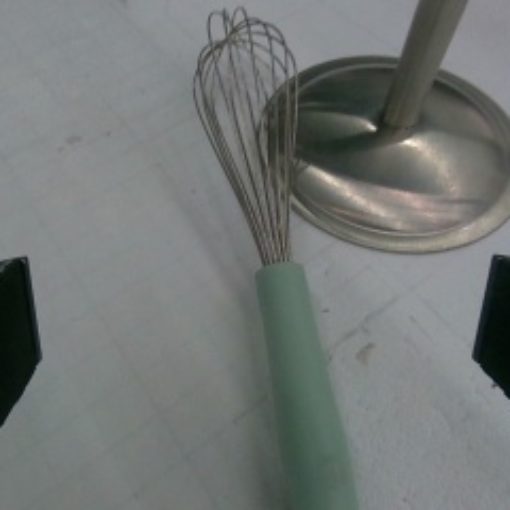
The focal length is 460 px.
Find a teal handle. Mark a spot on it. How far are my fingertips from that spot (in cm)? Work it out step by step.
Where the fingertips would meet: pixel (242, 281), depth ≈ 11.2 cm
Teal handle: pixel (317, 466), depth ≈ 16.0 cm
Ahead = object depth - fingertip depth = 16.0 - 11.2 = 4.8 cm
Right of the fingertips ≈ 3.0 cm
Down from the fingertips ≈ 6.7 cm
Total distance = √(ahead² + right² + down²) = √(4.8² + 3.0² + 6.7²) = 8.8 cm
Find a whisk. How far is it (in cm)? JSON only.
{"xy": [245, 79], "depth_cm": 29.5}
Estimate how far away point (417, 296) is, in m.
0.214
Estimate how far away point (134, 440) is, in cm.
18.7
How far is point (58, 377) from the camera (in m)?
0.202
